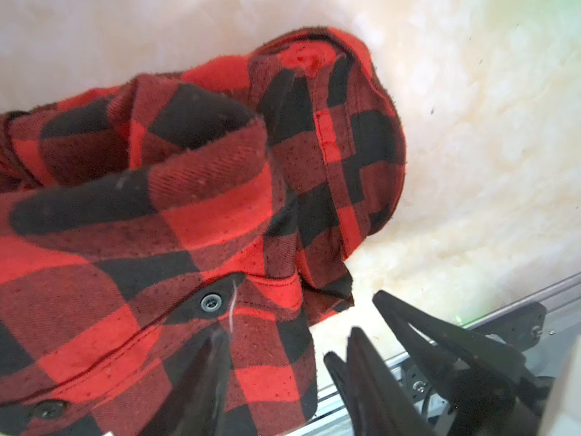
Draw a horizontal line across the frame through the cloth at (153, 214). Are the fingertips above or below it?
below
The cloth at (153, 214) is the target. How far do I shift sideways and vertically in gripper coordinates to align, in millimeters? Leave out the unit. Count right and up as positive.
-40, 40
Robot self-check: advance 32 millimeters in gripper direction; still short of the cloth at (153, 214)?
no
